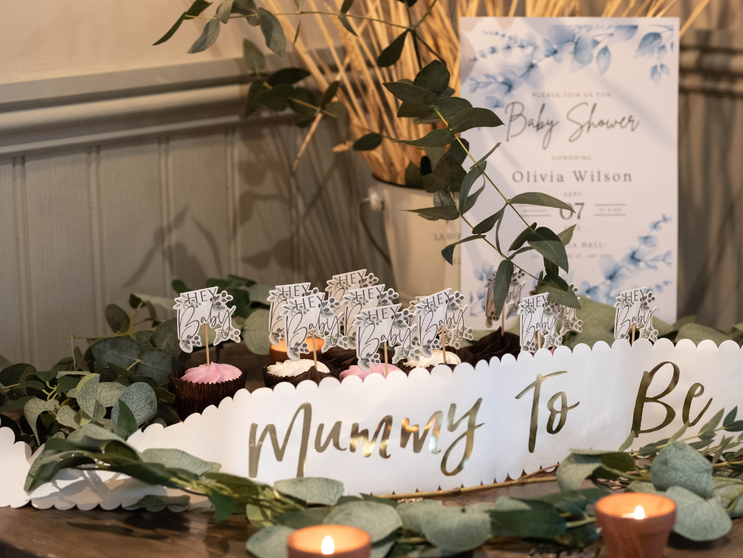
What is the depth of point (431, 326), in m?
1.690
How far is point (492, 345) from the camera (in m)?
1.788
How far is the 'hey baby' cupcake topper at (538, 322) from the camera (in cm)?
170.8
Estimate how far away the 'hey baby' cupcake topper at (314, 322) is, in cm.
169.1
